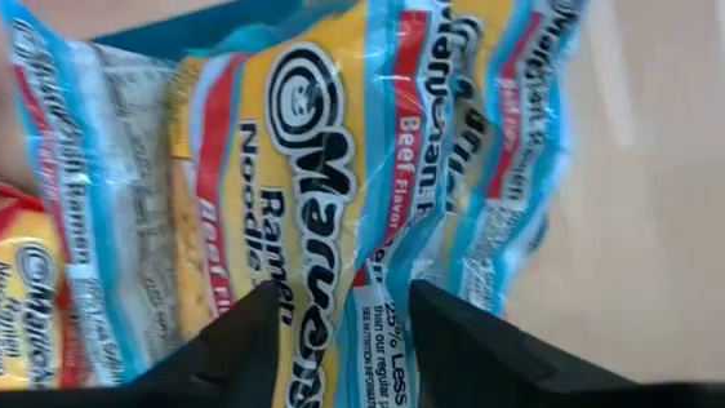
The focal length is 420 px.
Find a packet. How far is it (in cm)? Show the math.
Pixel: (89, 84)
Edge pixels: (42, 195), (167, 170)
Span in the image = sqrt((167 - 42)^2 + (195 - 170)^2) = 127 px
Real span ≈ 4.0 cm
Depth = focal length * real span / span in the image = 420 * 4.0 / 127 = 13.2 cm
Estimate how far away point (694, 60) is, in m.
0.215
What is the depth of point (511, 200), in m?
0.137
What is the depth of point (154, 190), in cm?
14.5
